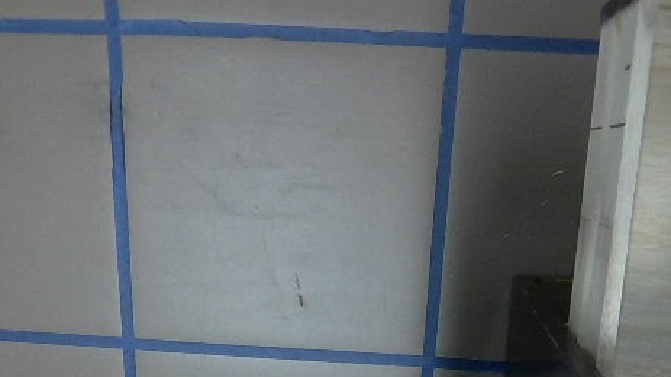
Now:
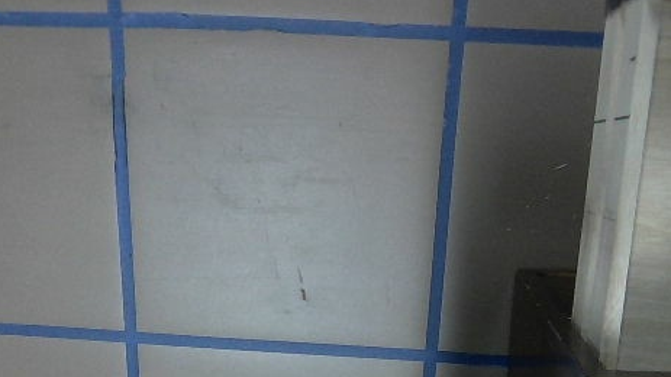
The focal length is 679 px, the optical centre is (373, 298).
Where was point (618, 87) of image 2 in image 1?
[613, 95]
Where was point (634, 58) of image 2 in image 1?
[629, 66]
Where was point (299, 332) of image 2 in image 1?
[296, 338]
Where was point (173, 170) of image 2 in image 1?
[170, 176]
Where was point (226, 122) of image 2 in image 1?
[224, 129]
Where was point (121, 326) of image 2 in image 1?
[118, 333]
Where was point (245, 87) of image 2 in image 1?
[243, 94]
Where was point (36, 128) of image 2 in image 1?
[34, 135]
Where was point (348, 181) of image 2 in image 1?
[345, 188]
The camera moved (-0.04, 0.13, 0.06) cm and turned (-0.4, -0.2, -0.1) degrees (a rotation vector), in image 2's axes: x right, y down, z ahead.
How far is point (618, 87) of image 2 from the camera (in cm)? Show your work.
Match in image 1: (613, 95)
Lens distortion: small
Corrected for the turn = (613, 95) rotated by (0.4, 0.2, 0.1) degrees = (617, 90)
Parallax in y = 90 - 87 = 3 px, too small to triangulate
Estimated depth ≈ 33.3 cm
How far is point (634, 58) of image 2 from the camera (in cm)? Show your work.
Match in image 1: (629, 66)
Lens distortion: small
Corrected for the turn = (629, 66) rotated by (0.4, 0.2, 0.1) degrees = (633, 61)
Parallax in y = 61 - 58 = 3 px, too small to triangulate
Estimated depth ≈ 31.5 cm
